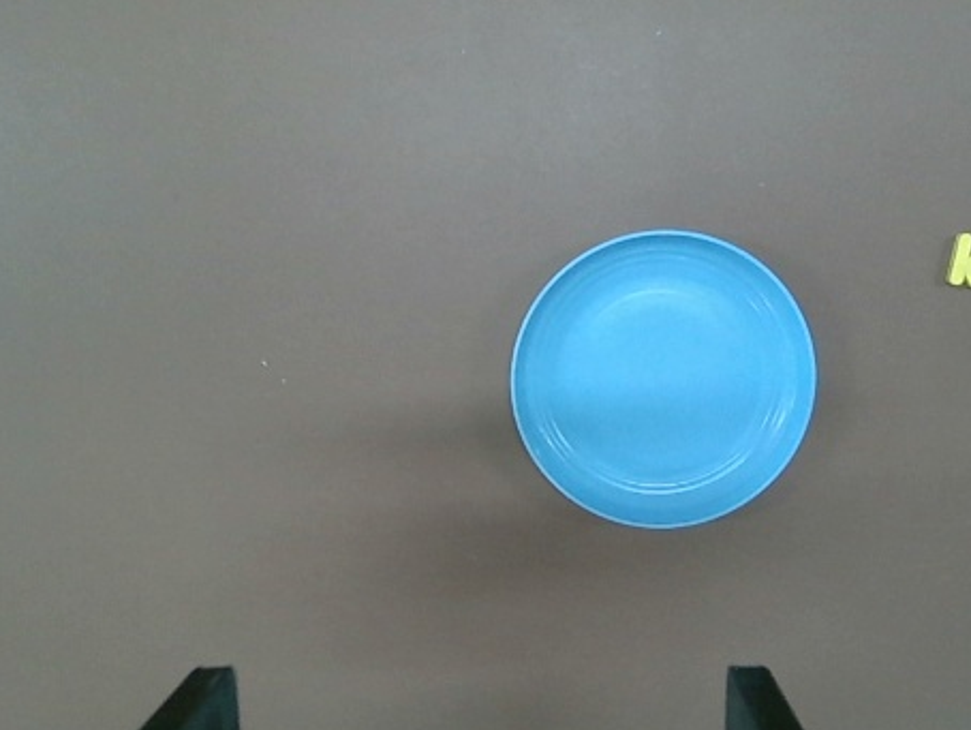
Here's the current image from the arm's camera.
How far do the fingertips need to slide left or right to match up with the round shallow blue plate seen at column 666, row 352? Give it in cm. From here, 9.5 centimeters to the right.
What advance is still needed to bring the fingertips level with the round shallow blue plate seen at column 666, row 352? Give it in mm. About 393 millimeters along the axis.
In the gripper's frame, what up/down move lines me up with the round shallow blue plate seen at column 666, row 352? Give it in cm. You'd move 4.1 centimeters up.
